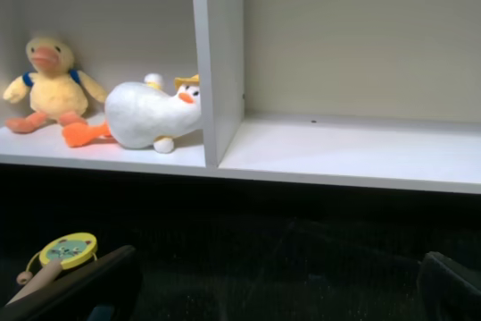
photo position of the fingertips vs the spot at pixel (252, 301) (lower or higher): higher
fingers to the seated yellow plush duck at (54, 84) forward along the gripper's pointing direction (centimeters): 30
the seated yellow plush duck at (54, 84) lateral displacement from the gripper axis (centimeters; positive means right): -30
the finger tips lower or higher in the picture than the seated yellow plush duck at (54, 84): lower
